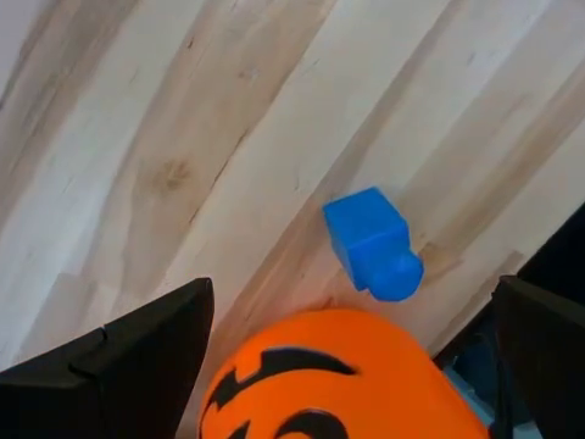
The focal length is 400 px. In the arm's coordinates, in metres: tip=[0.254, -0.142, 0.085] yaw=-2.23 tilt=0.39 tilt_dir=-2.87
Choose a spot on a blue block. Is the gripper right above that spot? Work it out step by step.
Blue block: at (372, 244)
Spot straight below the gripper: (271, 155)
Gap right in the image ≈ 0.035 m
Gap up in the image ≈ -0.032 m
Image right, in the arm's axes = (cos(yaw), sin(yaw)) = (cos(-2.23), sin(-2.23)) = (-0.612, -0.790)
Image up, in the arm's axes = (-sin(yaw), cos(yaw)) = (0.790, -0.612)
Move = gap right · image right + gap up · image up = 0.035 · (-0.612, -0.790) + (-0.032) · (0.790, -0.612) = (-0.047, -0.008) m
New position = tip + move = (0.254, -0.142) + (-0.047, -0.008) = (0.207, -0.150) m
Length of the move = √((-0.047)² + (-0.008)²) = 0.048 m
Lined up (within 0.02 m)? 0.048 ≥ 0.02, so no
